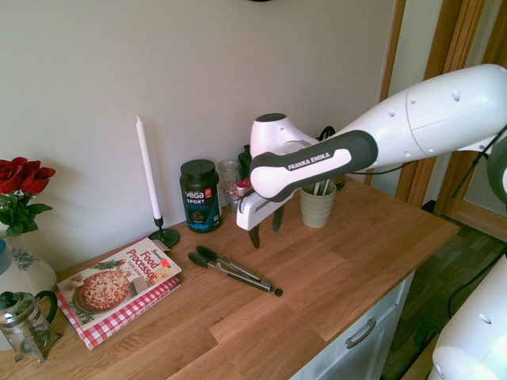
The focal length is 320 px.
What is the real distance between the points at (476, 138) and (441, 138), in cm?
4.4
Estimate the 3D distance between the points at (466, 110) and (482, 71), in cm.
5.0
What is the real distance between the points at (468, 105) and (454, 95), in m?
0.021
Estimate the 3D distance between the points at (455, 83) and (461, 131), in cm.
6.0
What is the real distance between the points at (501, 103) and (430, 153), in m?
0.105
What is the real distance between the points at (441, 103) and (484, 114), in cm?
4.9
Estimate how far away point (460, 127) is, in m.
0.404
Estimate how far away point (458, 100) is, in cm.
39.3
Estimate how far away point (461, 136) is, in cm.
41.4
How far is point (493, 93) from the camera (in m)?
0.379
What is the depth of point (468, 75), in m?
0.391
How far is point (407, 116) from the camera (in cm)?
43.4
